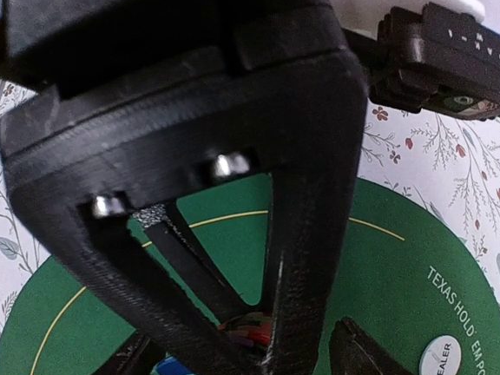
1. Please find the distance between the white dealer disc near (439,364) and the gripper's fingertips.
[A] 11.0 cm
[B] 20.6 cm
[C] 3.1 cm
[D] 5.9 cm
B
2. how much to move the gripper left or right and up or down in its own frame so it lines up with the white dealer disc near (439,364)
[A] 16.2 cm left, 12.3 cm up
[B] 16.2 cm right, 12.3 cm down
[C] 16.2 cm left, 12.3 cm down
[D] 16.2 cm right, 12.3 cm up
B
